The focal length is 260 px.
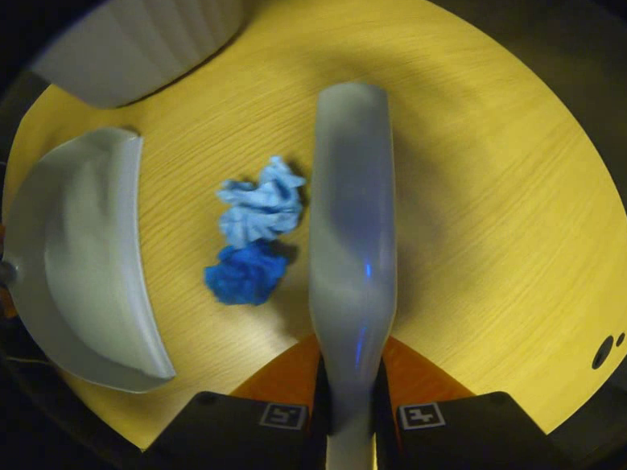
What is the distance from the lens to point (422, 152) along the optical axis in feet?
0.42

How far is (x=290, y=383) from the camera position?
0.08 metres

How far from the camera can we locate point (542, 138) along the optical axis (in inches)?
4.68

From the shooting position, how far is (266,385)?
0.264ft

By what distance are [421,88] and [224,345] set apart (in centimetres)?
22.5

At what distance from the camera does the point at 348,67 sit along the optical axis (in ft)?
0.43

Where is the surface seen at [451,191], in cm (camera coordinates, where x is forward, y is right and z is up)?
(12.7, 7.6, 2.8)

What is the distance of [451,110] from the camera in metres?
0.13

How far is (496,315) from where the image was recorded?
0.413ft

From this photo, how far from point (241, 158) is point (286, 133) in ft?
0.10

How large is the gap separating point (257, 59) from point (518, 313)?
267 mm

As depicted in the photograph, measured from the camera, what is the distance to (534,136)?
120mm

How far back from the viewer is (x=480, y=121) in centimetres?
12.4

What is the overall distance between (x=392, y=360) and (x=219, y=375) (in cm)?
12.4

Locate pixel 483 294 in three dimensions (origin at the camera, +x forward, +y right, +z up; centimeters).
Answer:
(12.7, 10.1, -4.1)

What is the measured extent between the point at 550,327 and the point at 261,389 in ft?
0.67

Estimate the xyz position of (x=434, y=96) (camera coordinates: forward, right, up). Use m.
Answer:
(0.127, 0.073, 0.100)

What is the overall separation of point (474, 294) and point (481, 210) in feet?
0.19
